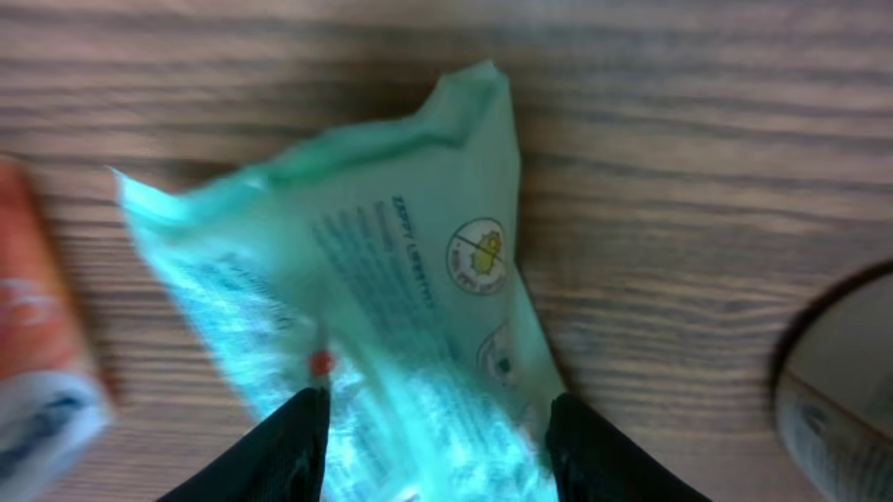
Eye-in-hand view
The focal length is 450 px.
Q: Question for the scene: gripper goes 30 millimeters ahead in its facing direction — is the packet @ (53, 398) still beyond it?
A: no
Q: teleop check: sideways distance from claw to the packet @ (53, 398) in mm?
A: left by 95 millimeters
